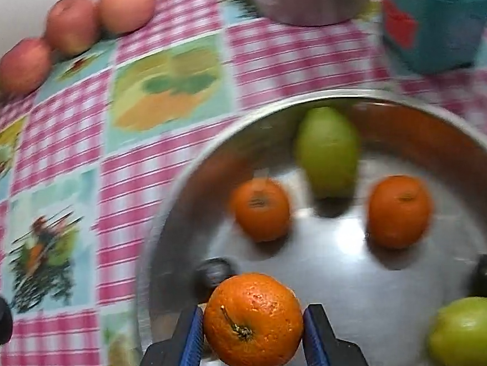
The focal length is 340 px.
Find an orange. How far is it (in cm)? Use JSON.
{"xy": [252, 322], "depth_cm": 10.4}
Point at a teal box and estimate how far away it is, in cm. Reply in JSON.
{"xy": [437, 11], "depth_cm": 16.5}
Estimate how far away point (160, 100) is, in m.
0.27
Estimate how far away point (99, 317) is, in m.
0.21
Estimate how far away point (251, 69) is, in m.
0.26
